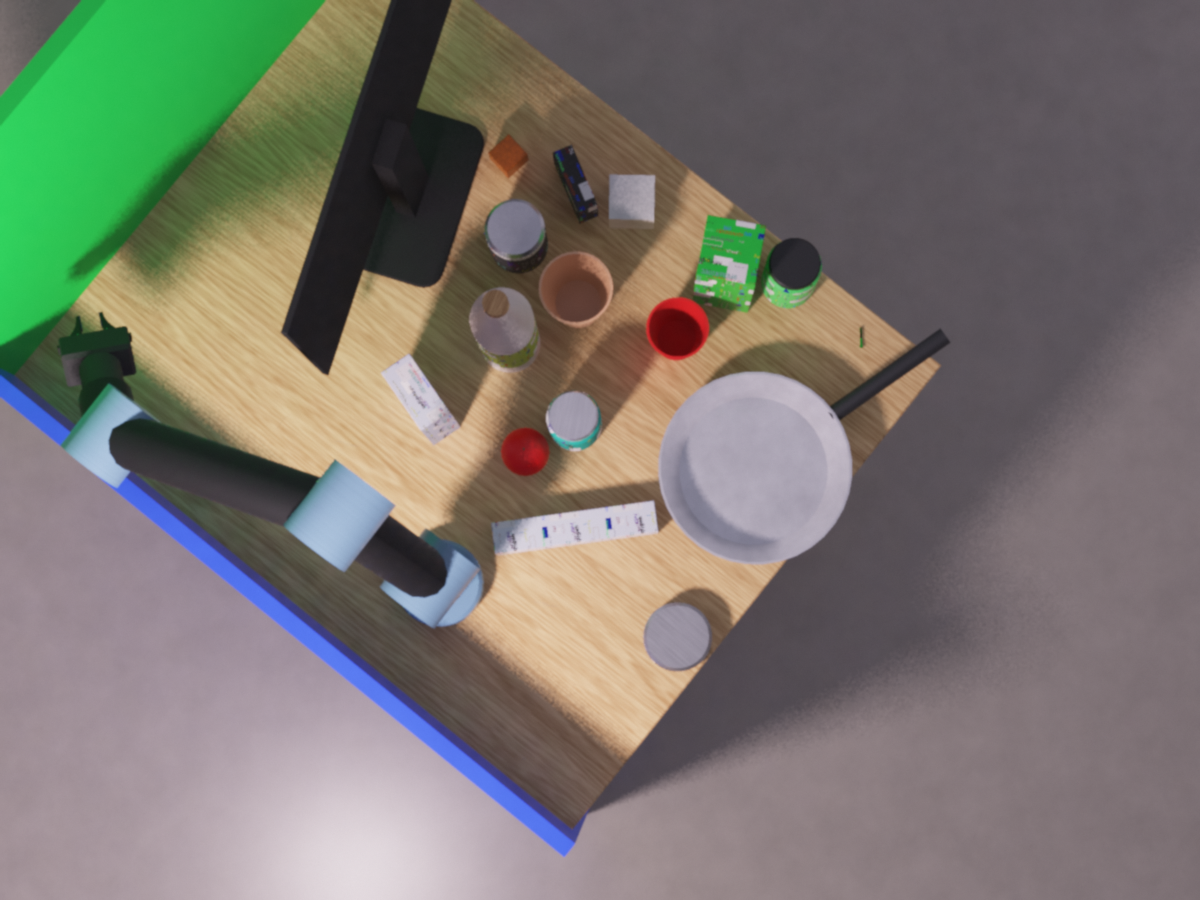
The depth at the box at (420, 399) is 2.7 meters.
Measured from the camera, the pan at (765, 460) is 2.8 meters away.
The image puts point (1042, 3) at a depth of 3.6 meters.
